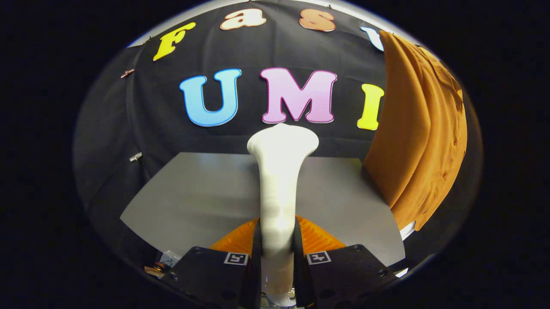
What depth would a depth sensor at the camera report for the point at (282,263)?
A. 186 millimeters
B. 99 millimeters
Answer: B. 99 millimeters
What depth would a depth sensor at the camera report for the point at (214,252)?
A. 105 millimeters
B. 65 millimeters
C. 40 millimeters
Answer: B. 65 millimeters
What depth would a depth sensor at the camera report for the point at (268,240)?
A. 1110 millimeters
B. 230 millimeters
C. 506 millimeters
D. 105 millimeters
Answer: D. 105 millimeters
